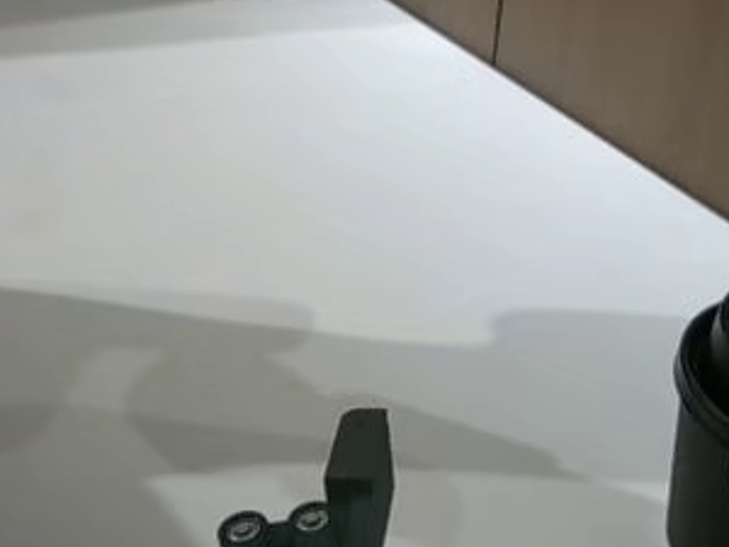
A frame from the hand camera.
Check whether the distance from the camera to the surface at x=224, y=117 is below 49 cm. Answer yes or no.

No.

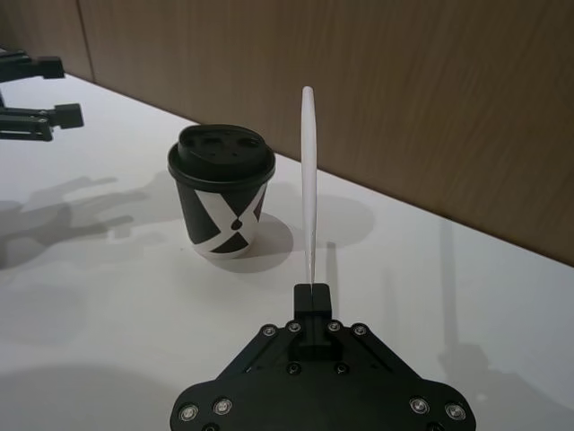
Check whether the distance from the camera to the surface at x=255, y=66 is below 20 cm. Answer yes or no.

No.

